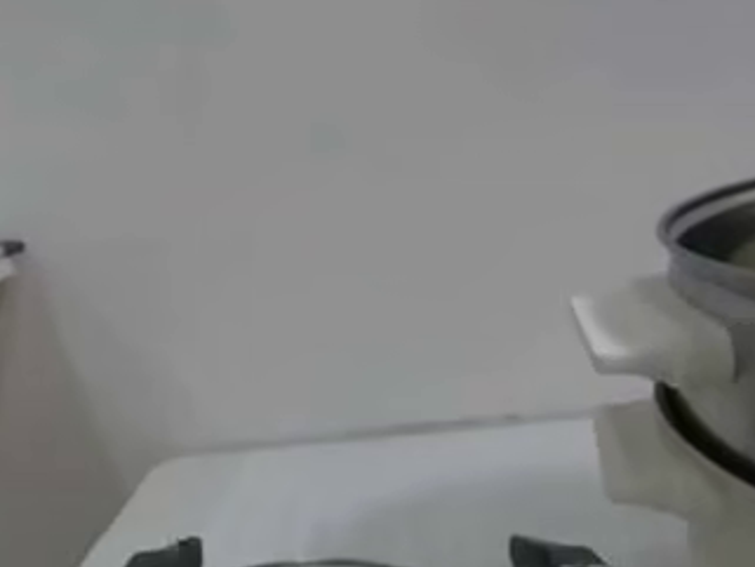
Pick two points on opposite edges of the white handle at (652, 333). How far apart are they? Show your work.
True size ~ 4.7 cm
Endpoints: (585, 340), (723, 326)
Apparent size = sqrt((723 - 585)**2 + (340 - 326)**2) = 139 px
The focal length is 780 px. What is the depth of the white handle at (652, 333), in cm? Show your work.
Depth = focal length * true size / apparent size = 780 * 4.7 / 139 = 26.4 cm
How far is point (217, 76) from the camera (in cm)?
62.7
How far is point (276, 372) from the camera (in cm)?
70.5
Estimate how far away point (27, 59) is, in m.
0.649
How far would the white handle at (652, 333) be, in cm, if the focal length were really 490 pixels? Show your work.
Depth = focal length * true size / apparent size = 490 * 4.7 / 139 = 16.6 cm
